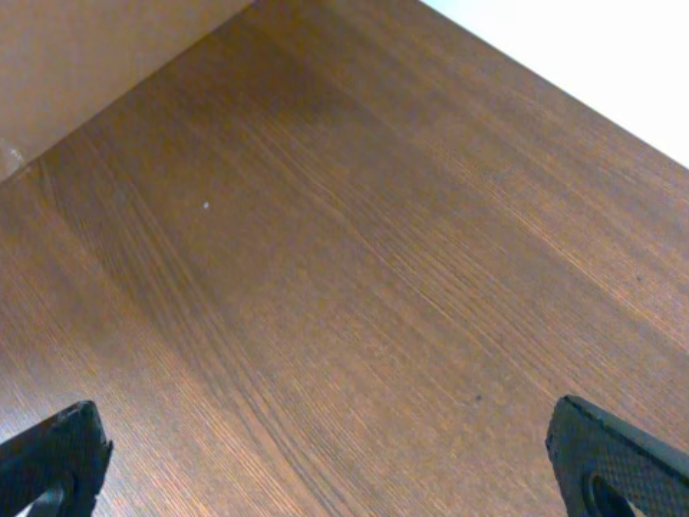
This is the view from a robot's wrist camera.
1. Now determine: the spot at pixel x=662, y=92 or the spot at pixel x=474, y=476, which is farther from the camera? Return JSON.
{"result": "spot at pixel x=662, y=92"}
2. Straight-line distance, the spot at pixel x=339, y=420 to the spot at pixel x=662, y=92 in meters? Return JSON.
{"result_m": 0.374}
3. Please report the distance between the lens and the spot at pixel x=528, y=379. (Unit: meters) Return JSON.
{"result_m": 0.352}
4. How far would I have to move to get from the spot at pixel x=474, y=476 to the spot at pixel x=600, y=272 in a straight line in meters? Return JSON.
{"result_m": 0.194}
5. From the spot at pixel x=315, y=371, how far is the spot at pixel x=528, y=379 in meters? Return JSON.
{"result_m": 0.161}
6. In this picture, how far from the camera is the spot at pixel x=597, y=309 in meters? Return JSON.
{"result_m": 0.373}
7. How far is the spot at pixel x=315, y=371 from where the picture was taken in meters? Return JSON.
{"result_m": 0.357}
